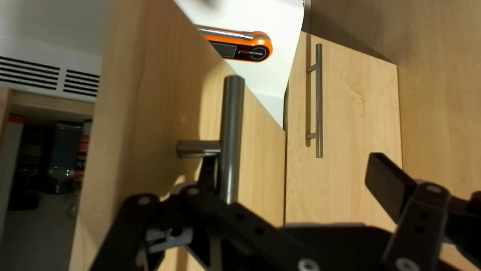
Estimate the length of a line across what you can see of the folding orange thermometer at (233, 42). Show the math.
True size ≈ 3.6 cm
Endpoints: (232, 59), (235, 31)
Apparent size = √((235 − 232)² + (59 − 31)²) = 28 px
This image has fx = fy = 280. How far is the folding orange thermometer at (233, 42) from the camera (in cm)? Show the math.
Distance from the camera = focal length × true size / apparent size = 280 × 3.6 / 28 = 36.0 cm
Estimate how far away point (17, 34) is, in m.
0.332
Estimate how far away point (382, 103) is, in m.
0.606
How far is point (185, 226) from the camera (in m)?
0.114
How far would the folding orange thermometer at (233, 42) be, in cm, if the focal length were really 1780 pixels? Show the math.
Distance from the camera = focal length × true size / apparent size = 1780 × 3.6 / 28 = 228.9 cm
